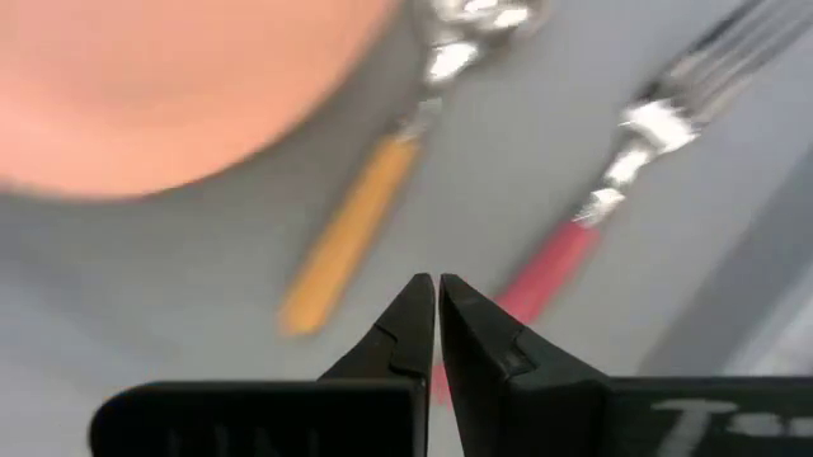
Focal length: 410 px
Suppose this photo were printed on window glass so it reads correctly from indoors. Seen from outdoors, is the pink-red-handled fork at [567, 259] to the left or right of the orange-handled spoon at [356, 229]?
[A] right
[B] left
B
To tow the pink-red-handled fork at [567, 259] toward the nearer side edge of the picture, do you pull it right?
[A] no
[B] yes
B
